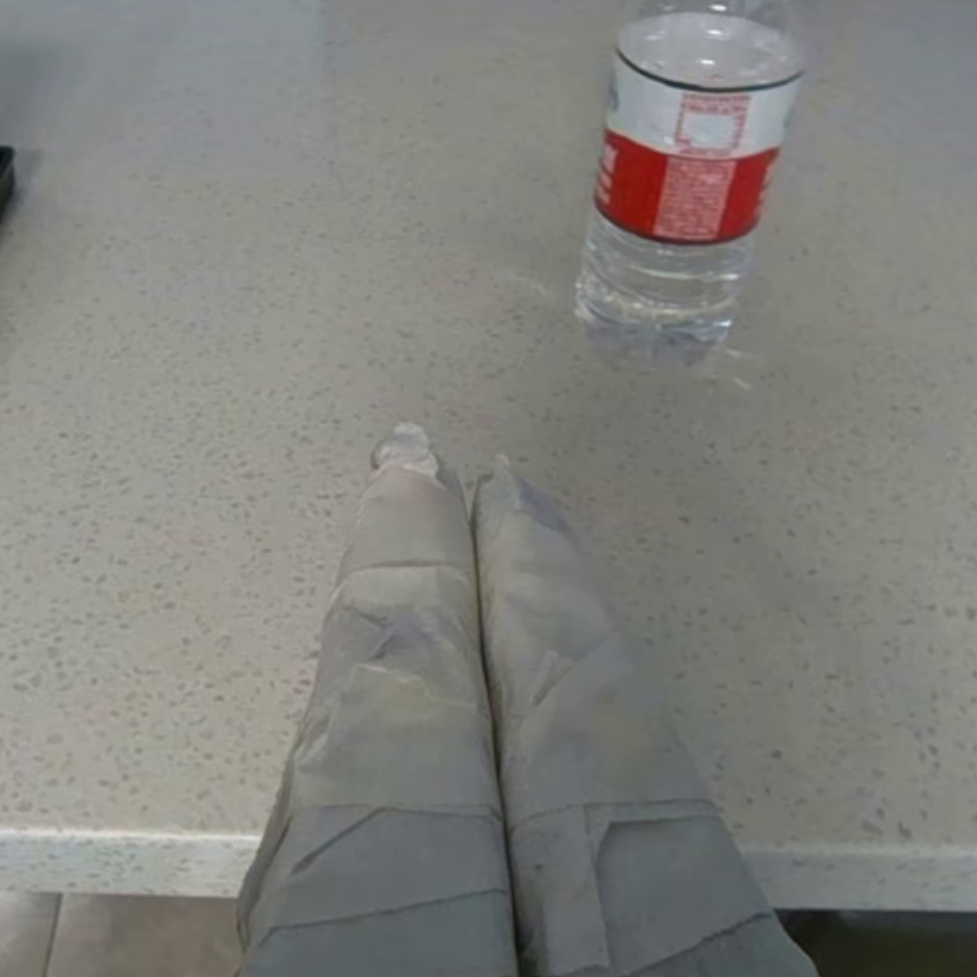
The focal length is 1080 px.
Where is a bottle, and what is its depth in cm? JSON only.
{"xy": [715, 19], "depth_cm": 35.7}
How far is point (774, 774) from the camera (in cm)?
32.5
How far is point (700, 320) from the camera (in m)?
0.438
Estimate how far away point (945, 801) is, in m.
0.320
